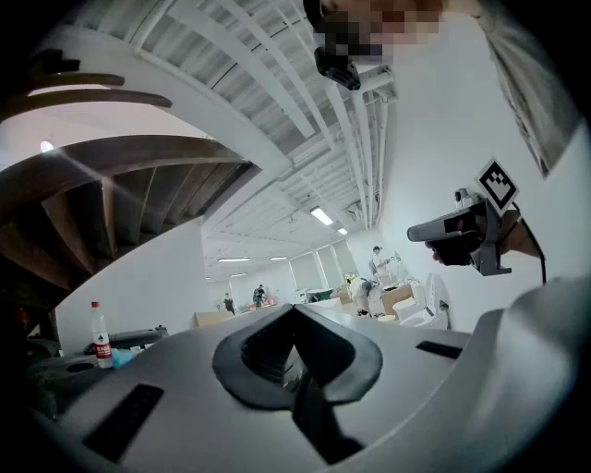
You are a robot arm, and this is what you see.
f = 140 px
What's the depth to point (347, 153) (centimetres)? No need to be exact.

Approximately 172 cm.

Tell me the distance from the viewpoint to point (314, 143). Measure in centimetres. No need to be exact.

Roughly 123 cm from the viewpoint.

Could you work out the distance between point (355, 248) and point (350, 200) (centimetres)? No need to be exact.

Best guess: 240 cm.

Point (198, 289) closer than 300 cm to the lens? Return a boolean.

true

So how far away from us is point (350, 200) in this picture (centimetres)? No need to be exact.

327 cm.

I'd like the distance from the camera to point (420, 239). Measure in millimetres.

That's 140 mm.

